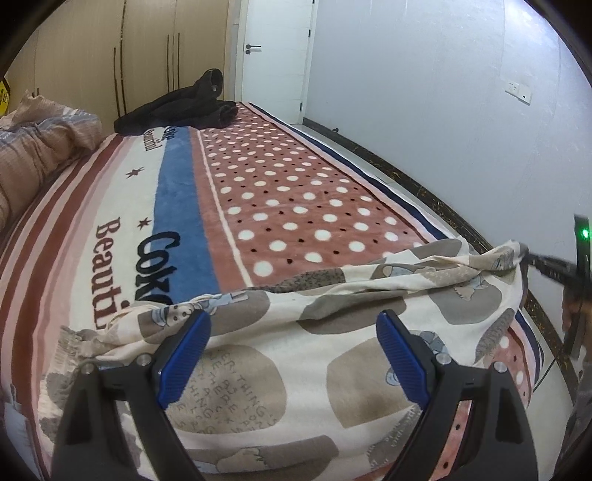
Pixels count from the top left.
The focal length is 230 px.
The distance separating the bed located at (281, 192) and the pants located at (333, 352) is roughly twenty-six centimetres.
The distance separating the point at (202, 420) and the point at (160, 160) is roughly fifty-four centimetres.
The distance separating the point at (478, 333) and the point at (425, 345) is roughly sixteen centimetres.
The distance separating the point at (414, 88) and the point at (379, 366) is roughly one hundred seventy-eight centimetres.
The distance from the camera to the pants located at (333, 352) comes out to sixteen centimetres.
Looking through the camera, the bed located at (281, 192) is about thirty-five centimetres away.
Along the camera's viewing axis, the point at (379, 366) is sixteen centimetres out.
